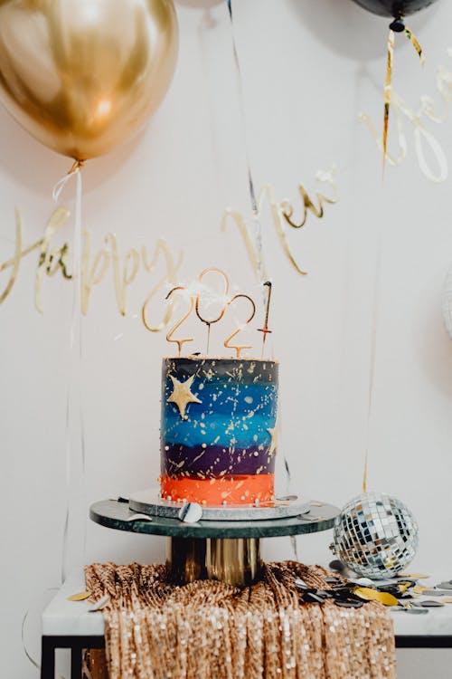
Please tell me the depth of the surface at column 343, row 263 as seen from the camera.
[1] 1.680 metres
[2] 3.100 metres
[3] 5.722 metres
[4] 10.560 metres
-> 1
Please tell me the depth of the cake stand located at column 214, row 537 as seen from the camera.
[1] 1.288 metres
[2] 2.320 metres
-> 1
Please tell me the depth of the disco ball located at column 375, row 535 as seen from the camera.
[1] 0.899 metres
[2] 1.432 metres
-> 2
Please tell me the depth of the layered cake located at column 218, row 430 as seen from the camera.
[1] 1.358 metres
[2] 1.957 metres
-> 1
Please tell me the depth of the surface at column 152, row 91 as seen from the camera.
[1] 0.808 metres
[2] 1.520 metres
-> 2
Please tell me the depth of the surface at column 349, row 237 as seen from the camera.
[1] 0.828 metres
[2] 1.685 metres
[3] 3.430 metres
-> 2
